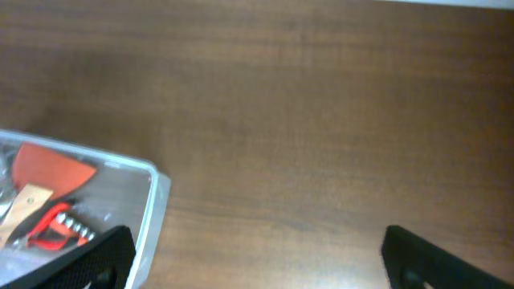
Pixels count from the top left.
How far from the camera would you say the wooden handle at column 34, row 195 is? Answer: 371 mm, roughly.
How far from the camera would you say the container at column 124, row 195 is? Answer: 413 mm, roughly.
Does aligning the hand with the container at column 124, row 195 involve moving right? (Y/N) Answer: N
If I wanted my jaws lined up with the wooden handle at column 34, row 195, how far would I slide sideways? Answer: 317 mm to the left, roughly.
